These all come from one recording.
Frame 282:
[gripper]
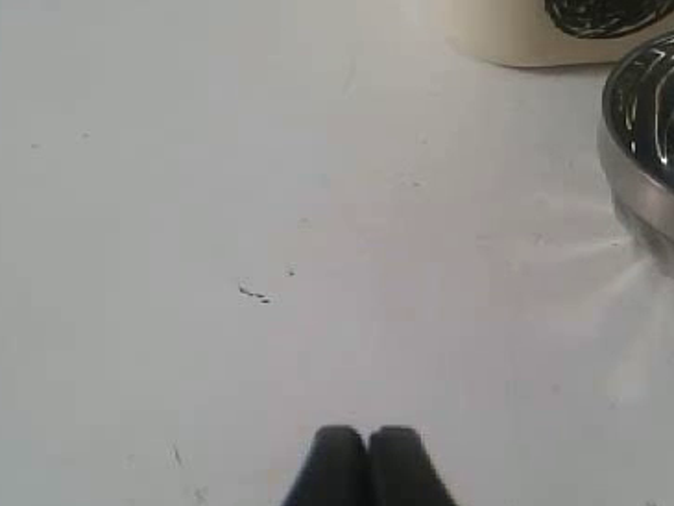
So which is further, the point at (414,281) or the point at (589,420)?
point at (414,281)
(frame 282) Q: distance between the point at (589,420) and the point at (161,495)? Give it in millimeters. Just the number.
121
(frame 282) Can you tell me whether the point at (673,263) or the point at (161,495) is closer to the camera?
point at (161,495)
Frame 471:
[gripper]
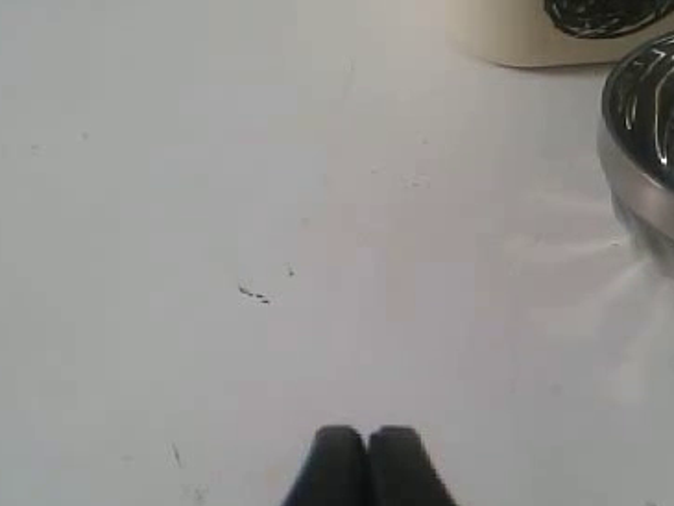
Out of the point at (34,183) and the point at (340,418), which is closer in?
point at (340,418)
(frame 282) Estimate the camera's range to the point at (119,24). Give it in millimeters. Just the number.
448
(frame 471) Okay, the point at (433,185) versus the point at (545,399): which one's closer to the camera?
point at (545,399)
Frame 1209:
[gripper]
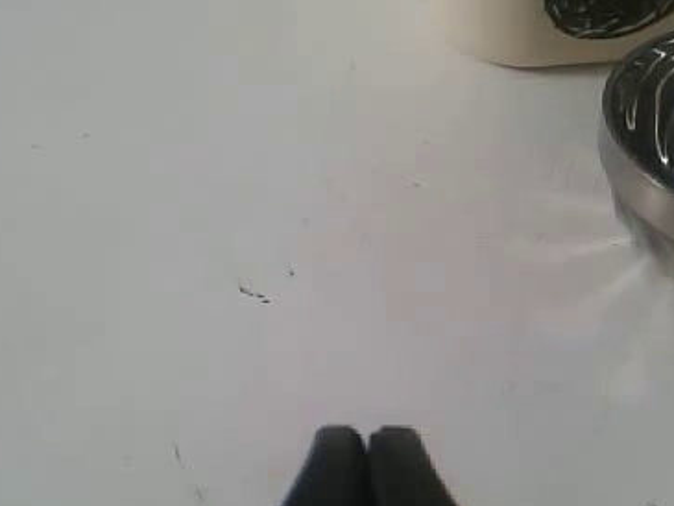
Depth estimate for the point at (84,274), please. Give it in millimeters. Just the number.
329
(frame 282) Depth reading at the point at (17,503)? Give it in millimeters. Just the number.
243
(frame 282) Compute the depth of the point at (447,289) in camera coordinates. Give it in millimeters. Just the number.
301
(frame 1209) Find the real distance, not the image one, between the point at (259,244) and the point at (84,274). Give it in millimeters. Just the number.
63
